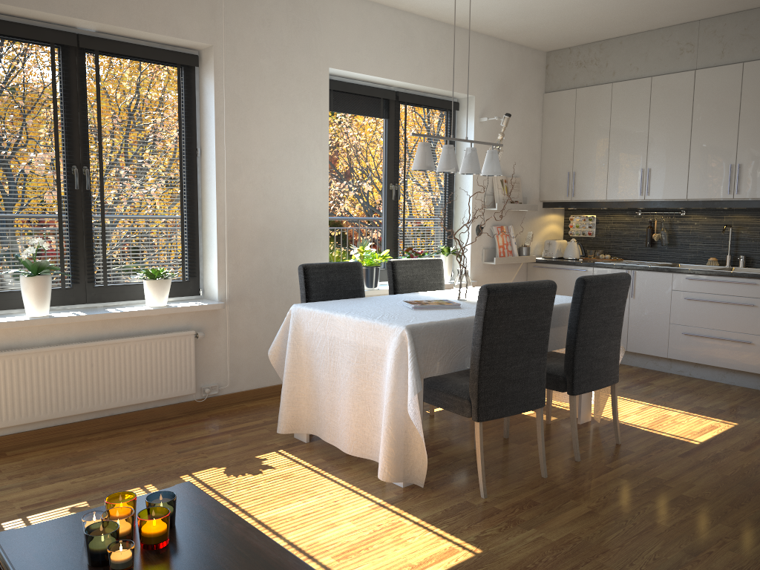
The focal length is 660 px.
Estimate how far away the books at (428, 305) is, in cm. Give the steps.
Edges: (405, 305), (460, 304)
Physical span ≈ 30.2 cm
Span in the image = sqrt((460 - 405)^2 + (305 - 304)^2) = 55 px
Depth = focal length * physical span / span in the image = 660 * 30.2 / 55 = 362.4 cm
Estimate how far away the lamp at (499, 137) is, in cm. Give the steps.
Edges: (500, 118), (500, 158)
Physical span ≈ 33.9 cm
Span in the image = 158 - 118 = 40 px
Depth = focal length * physical span / span in the image = 660 * 33.9 / 40 = 559.4 cm
